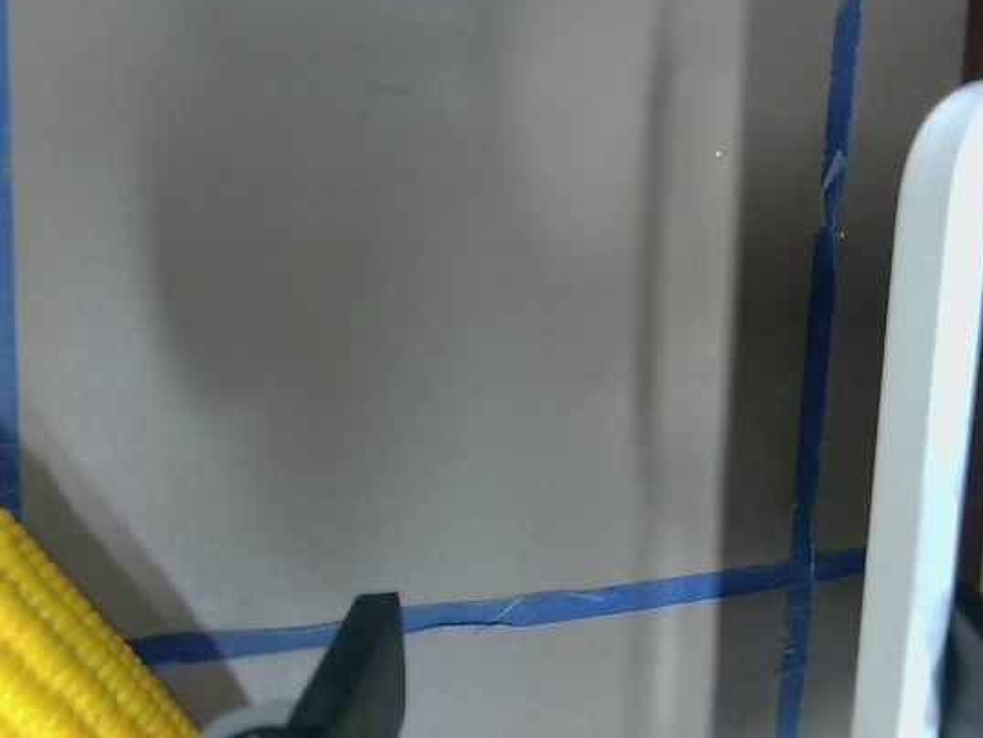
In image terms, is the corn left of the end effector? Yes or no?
yes
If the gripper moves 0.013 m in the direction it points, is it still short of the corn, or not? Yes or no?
yes
